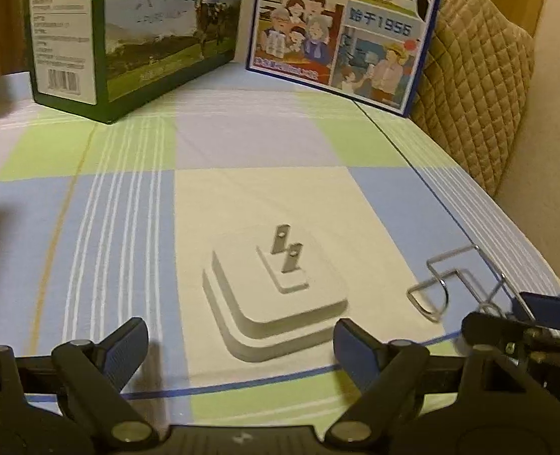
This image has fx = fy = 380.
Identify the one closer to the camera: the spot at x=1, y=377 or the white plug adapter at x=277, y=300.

spot at x=1, y=377

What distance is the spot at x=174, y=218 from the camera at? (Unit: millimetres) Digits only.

234

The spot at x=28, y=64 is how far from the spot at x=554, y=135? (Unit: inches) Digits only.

36.4

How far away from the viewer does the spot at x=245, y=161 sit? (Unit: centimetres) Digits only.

30.0

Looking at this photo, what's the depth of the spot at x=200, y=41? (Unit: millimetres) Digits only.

406

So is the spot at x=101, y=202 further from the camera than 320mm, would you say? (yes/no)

no

